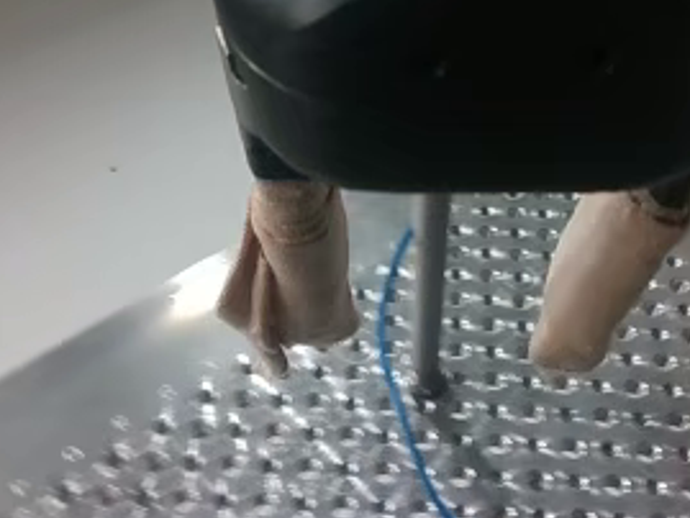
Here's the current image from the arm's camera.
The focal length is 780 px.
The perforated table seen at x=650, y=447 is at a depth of 0.287 m.
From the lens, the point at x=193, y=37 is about 0.483 m away.
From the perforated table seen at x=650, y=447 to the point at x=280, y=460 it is 0.139 m.
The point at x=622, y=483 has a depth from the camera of 0.278 m.
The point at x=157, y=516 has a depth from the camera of 0.277 m.
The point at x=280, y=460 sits 0.290 m from the camera.
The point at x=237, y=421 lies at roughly 0.301 m from the camera.
